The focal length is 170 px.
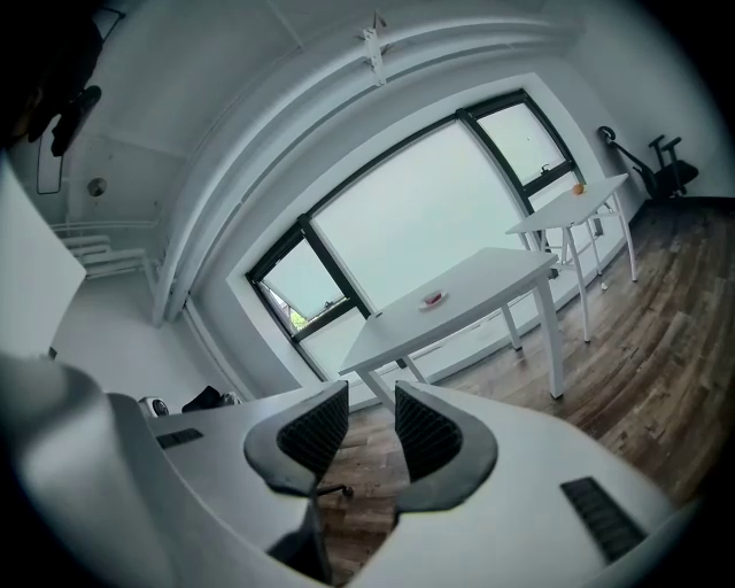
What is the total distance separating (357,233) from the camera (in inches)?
57.81

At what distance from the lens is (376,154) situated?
1.124 meters

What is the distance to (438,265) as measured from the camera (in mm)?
1401

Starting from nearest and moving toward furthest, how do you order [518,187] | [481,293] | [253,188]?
[481,293] → [253,188] → [518,187]

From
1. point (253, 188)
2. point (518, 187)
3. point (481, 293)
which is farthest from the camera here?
point (518, 187)

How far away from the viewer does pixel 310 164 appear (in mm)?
1070

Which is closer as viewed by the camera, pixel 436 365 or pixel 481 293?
pixel 481 293

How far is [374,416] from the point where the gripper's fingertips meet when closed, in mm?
1589

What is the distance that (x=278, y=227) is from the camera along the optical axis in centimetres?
134.2

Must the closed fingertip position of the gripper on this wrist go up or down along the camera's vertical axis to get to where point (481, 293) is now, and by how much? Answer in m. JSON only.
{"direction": "up", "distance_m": 0.053}

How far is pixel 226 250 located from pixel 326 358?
4.914ft

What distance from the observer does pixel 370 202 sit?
1386mm

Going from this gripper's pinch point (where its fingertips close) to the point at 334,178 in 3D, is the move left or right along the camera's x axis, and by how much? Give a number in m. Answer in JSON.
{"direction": "left", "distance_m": 0.262}

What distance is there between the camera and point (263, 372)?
1.616 metres

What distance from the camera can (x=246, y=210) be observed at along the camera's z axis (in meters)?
1.191

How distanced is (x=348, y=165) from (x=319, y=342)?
5.408 ft

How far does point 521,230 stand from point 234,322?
2.541 m

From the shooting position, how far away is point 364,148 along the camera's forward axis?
1.000 metres

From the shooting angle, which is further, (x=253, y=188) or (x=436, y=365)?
(x=436, y=365)

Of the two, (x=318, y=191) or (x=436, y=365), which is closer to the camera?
(x=318, y=191)

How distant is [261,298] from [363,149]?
1.676 m

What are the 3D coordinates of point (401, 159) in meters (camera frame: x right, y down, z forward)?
(0.264, -1.136, 1.247)

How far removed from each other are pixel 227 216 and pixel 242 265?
1.944ft

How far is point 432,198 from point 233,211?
60.12 inches

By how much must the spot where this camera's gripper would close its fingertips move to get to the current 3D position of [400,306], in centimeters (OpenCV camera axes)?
(18.8, 2.2, 92.6)

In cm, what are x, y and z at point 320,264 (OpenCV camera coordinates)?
(-47.9, -28.2, 165.6)

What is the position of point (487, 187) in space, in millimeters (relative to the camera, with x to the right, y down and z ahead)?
(983, -887, 1165)
